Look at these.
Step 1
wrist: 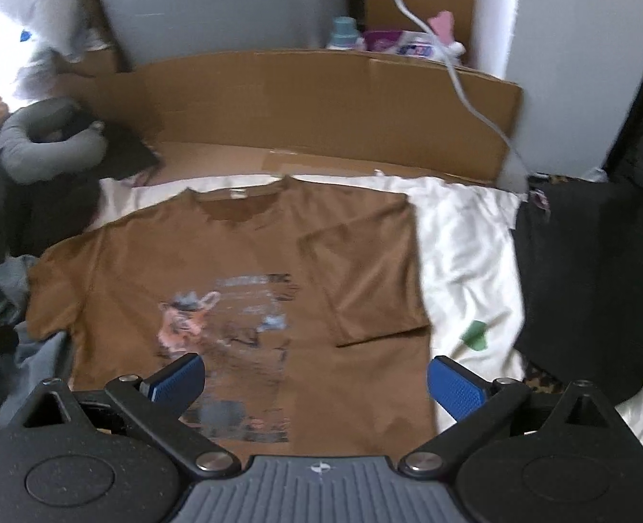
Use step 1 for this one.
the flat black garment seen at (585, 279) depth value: 35.6 cm
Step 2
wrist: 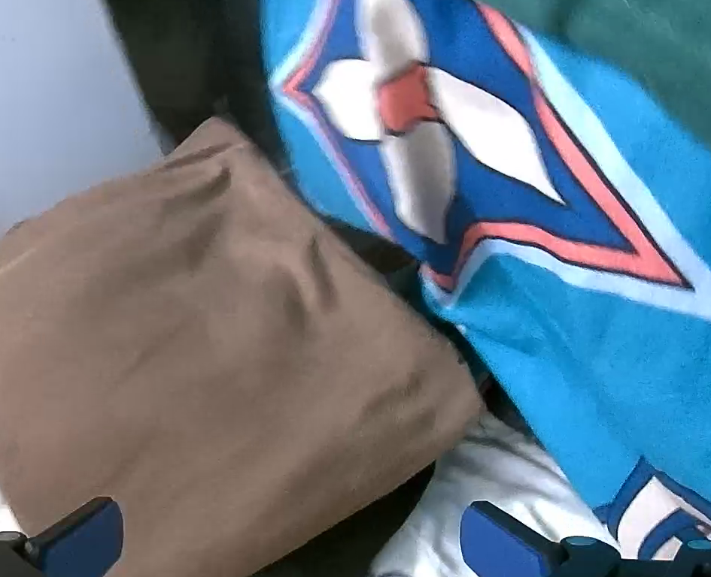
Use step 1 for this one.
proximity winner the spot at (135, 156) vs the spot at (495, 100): The spot at (495, 100)
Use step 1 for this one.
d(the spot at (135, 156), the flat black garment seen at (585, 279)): 85.5 cm
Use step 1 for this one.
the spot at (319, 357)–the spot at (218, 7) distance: 59.5 cm
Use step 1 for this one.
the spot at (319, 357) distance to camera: 44.6 cm
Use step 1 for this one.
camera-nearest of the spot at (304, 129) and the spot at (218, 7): The spot at (218, 7)
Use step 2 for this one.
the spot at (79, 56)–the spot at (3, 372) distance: 26.6 cm
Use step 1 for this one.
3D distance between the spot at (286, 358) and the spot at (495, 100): 47.2 cm
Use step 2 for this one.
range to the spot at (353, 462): 28.5 cm
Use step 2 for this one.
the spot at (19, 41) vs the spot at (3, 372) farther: The spot at (19, 41)
